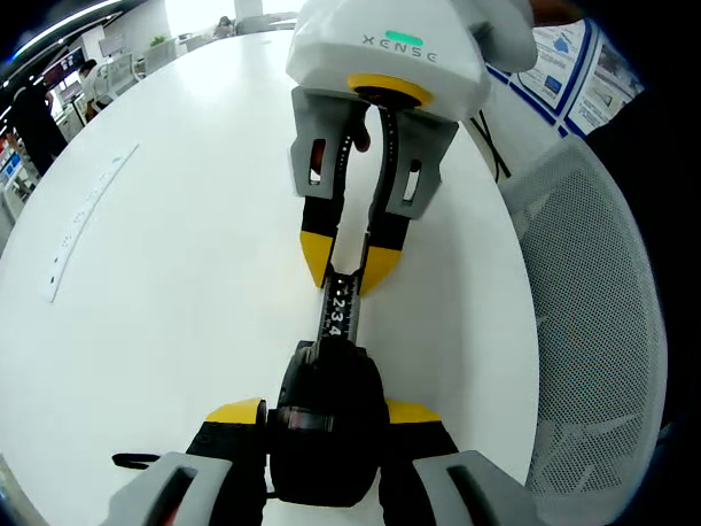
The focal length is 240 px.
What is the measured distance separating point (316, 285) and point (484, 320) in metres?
0.152

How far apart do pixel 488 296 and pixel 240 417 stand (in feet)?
0.715

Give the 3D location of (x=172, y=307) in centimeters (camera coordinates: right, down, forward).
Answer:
(-15.8, 3.7, 17.1)

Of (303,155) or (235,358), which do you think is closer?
(303,155)

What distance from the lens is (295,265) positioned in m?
0.200

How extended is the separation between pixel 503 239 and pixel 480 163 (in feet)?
0.441

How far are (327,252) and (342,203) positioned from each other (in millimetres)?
35

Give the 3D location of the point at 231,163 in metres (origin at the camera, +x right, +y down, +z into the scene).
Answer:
(-0.144, -0.126, 0.256)

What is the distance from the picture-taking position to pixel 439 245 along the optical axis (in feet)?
0.729

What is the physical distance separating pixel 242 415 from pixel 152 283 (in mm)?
188

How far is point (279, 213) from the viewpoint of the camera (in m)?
0.224

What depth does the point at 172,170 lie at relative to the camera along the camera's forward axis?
0.252m

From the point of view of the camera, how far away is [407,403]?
0.307 feet

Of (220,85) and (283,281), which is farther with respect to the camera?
(220,85)

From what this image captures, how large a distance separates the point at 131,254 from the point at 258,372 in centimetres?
20.5

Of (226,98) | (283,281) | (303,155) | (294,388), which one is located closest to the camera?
(294,388)

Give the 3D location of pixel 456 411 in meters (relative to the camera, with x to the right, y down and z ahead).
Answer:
(0.087, 0.116, 0.154)

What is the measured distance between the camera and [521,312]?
0.647 ft

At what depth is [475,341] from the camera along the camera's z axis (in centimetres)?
18.2

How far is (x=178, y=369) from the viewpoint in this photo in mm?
148

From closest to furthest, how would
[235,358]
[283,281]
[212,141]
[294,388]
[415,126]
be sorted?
[294,388], [415,126], [235,358], [283,281], [212,141]

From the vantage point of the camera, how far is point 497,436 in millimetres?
142

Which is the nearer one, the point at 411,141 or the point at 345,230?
the point at 411,141
